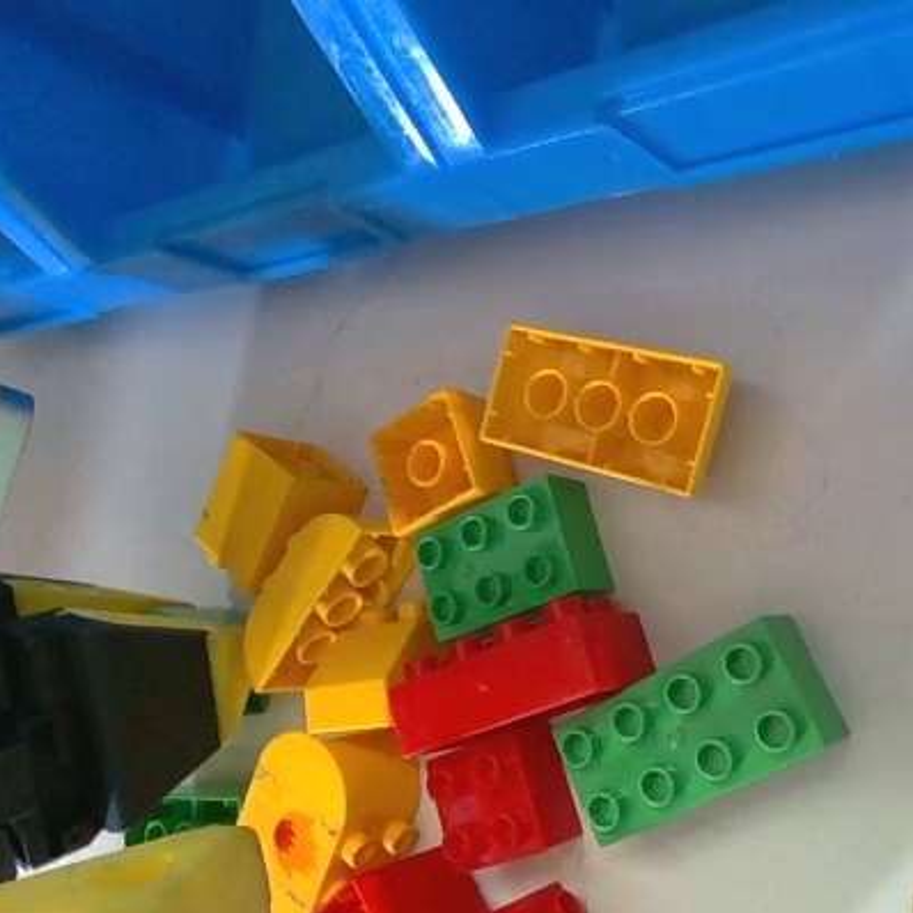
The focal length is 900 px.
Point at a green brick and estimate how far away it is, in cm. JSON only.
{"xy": [739, 709], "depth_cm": 20.2}
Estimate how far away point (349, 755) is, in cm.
25.4
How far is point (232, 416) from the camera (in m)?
0.33
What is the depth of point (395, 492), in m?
0.26
